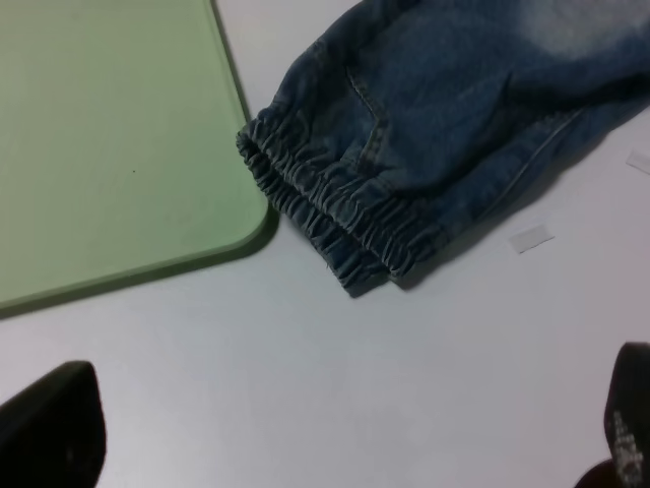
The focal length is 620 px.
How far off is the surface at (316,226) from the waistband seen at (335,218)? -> 1.5 cm
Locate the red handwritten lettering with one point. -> I can't tell, because I don't see any red handwritten lettering.
